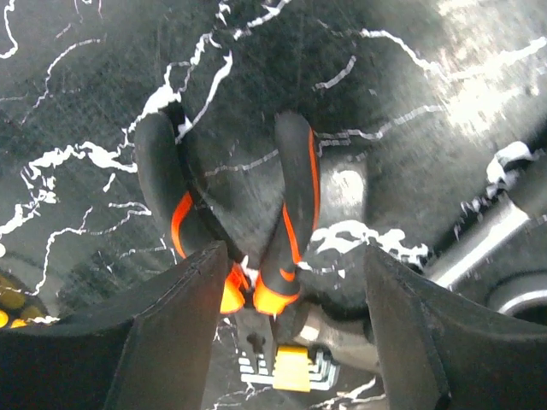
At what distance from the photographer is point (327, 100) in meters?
0.128

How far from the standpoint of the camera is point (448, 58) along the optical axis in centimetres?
11.4

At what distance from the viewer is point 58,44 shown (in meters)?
0.132

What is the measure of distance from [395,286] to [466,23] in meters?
0.082

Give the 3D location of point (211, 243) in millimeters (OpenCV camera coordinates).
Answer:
(-25, 15, 152)

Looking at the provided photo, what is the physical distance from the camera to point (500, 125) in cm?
12.3

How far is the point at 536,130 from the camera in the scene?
12.2cm

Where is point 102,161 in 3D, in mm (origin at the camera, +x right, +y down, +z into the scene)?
(-70, -18, 158)

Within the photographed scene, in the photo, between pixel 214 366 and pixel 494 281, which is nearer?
pixel 494 281

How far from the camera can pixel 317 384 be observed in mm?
222

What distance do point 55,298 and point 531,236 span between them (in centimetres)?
24.8

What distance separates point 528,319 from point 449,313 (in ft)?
0.404

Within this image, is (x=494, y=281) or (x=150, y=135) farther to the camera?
(x=494, y=281)

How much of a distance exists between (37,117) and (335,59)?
0.118m

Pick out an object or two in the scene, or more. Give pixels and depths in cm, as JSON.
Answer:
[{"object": "pliers", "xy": [285, 213], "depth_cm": 14.4}]

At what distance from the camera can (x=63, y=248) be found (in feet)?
0.633

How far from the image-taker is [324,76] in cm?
12.4

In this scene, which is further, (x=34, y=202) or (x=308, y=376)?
(x=308, y=376)
